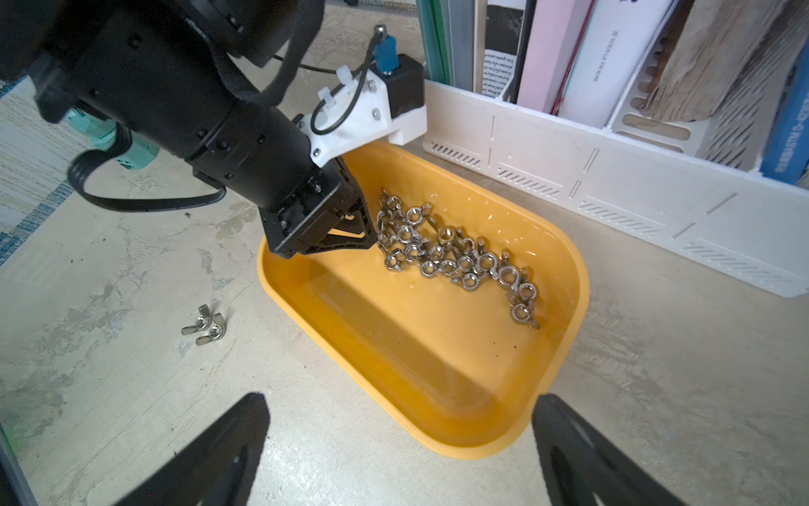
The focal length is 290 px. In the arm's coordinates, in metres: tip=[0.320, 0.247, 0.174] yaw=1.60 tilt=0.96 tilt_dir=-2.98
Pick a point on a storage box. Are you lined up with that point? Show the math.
Storage box: pixel (481, 453)
Spot straight below the gripper: (436, 412)
Error right in the image ≈ 0.030 m
Error up in the image ≈ -0.019 m
Image right, in the arm's axes = (cos(yaw), sin(yaw)) = (cos(1.60), sin(1.60)) = (-0.029, 1.000)
Image up, in the arm's axes = (-sin(yaw), cos(yaw)) = (-1.000, -0.029)
Move = error right × image right + error up × image up = 0.030 × (-0.029, 1.000) + (-0.019) × (-1.000, -0.029) = (0.018, 0.031) m
New position = tip + move = (0.320, 0.247) + (0.018, 0.031) = (0.338, 0.278) m
Length of the move = √(0.018² + 0.031²) = 0.036 m
Lined up (within 0.02 m)? 0.036 ≥ 0.02, so no
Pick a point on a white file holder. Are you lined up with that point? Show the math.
White file holder: pixel (569, 184)
Spot straight below the gripper: (436, 412)
Error right in the image ≈ 0.129 m
Error up in the image ≈ 0.167 m
Image right, in the arm's axes = (cos(yaw), sin(yaw)) = (cos(1.60), sin(1.60)) = (-0.029, 1.000)
Image up, in the arm's axes = (-sin(yaw), cos(yaw)) = (-1.000, -0.029)
Move = error right × image right + error up × image up = 0.129 × (-0.029, 1.000) + 0.167 × (-1.000, -0.029) = (-0.171, 0.124) m
New position = tip + move = (0.320, 0.247) + (-0.171, 0.124) = (0.149, 0.371) m
Length of the move = √((-0.171)² + 0.124²) = 0.211 m
Lined up (within 0.02 m)? 0.211 ≥ 0.02, so no
